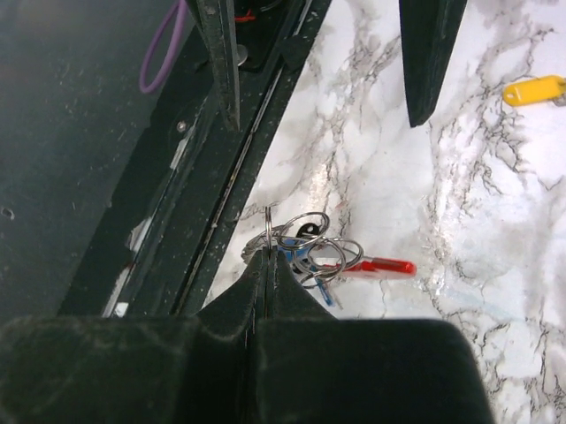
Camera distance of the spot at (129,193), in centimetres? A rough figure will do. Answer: 38 cm
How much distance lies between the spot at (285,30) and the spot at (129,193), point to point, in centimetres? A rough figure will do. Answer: 25 cm
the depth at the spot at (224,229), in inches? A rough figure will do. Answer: 14 in
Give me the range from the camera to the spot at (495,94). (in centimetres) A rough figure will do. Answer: 32 cm
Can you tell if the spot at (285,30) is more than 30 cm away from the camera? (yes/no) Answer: yes
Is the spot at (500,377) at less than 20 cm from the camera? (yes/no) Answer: no
